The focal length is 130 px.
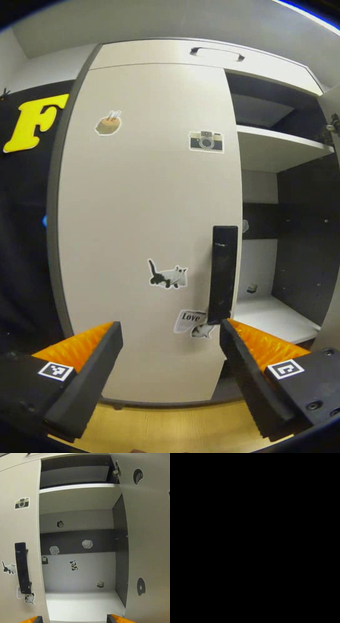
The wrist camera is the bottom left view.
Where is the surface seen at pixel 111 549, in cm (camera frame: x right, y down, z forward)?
(12.6, 5.9, 60.5)

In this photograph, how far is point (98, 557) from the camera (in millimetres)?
602

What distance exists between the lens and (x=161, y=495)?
153 millimetres

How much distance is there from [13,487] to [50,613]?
1.629ft

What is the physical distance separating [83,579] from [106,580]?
116mm

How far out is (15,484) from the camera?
1.084 feet

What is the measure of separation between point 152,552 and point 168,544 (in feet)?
0.164

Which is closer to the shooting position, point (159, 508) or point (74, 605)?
point (159, 508)

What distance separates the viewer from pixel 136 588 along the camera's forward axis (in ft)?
0.822

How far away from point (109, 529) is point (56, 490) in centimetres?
34.0

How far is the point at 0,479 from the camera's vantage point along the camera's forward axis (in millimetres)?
336

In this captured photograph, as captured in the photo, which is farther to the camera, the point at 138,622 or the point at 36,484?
the point at 36,484

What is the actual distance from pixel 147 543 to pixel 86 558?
1.349ft

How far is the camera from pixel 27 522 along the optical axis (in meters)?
0.313

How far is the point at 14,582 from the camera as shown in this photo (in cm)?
30.3

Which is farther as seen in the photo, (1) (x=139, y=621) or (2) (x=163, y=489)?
(1) (x=139, y=621)

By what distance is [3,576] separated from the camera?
305 mm

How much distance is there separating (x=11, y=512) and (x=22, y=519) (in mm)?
53

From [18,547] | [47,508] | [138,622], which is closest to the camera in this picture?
[138,622]

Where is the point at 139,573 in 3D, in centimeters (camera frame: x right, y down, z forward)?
(12.0, 8.1, 24.6)

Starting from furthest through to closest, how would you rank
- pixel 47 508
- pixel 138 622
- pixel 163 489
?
pixel 47 508, pixel 138 622, pixel 163 489

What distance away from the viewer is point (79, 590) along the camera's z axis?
1.914ft

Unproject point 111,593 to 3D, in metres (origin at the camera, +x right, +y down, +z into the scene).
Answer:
(0.127, 0.285, 0.528)
